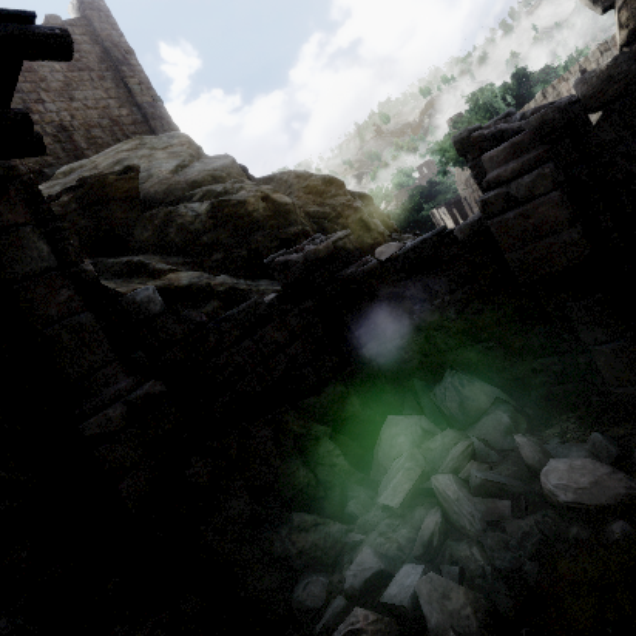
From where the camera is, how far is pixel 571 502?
4.73 m

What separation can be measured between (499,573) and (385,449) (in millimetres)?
3191

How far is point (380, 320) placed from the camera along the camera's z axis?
9.12 meters

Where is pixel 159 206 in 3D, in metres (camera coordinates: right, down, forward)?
(-4.54, -3.33, 14.92)

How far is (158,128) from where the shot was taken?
24402 mm

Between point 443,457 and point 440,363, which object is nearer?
point 443,457

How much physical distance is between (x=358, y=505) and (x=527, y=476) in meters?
2.08

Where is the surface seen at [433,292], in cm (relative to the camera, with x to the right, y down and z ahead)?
(193, -43, 800)

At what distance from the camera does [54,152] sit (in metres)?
21.3

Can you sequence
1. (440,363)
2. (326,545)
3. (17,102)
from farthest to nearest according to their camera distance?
(17,102)
(440,363)
(326,545)

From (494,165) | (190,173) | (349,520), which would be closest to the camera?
(494,165)

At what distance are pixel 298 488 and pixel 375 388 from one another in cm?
341

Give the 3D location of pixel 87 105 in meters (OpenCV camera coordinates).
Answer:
(-10.22, -9.60, 22.79)

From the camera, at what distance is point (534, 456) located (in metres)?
5.56

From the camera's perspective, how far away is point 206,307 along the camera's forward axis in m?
11.1

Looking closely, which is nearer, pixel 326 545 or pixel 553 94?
pixel 326 545

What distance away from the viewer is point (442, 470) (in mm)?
6115

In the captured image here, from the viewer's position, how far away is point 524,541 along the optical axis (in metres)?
4.83

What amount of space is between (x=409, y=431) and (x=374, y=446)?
920 millimetres

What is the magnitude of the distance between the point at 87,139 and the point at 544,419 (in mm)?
22169

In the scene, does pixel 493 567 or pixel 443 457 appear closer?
pixel 493 567

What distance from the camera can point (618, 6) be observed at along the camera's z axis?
4582mm

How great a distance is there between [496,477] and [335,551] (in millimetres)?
2026
